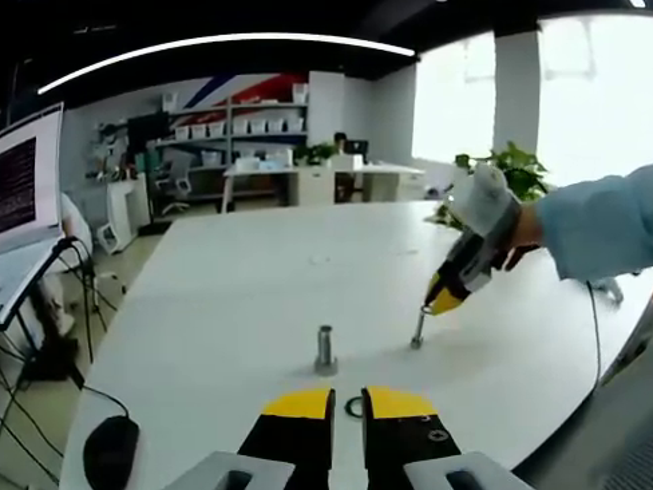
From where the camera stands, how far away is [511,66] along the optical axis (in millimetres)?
2075

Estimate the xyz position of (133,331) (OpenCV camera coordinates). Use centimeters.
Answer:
(-34.7, 14.6, 40.1)

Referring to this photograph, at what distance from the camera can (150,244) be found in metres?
3.01

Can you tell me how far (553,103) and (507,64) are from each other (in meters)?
0.74

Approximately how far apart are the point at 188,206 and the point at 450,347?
489.6 centimetres

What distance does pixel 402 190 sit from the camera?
336.1 centimetres

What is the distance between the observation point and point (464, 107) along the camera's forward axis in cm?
304.1

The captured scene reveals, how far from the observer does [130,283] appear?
6.901 feet

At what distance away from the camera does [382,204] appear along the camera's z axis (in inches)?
51.85

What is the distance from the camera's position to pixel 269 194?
493.4cm

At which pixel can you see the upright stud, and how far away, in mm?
(325,348), 337 mm

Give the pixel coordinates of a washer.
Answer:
[356,406]

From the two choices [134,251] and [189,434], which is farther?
[134,251]

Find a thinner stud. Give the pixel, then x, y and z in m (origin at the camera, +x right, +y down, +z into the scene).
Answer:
(419,331), at (0.135, 0.125, 0.384)

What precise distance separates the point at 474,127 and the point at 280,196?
3.08 m

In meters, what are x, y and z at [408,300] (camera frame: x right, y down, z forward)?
(0.157, 0.105, 0.518)

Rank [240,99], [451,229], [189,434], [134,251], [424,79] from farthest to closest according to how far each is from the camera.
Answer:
1. [240,99]
2. [424,79]
3. [134,251]
4. [451,229]
5. [189,434]

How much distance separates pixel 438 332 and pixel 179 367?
402mm

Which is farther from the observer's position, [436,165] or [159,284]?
[436,165]

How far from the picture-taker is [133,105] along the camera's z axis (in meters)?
4.13
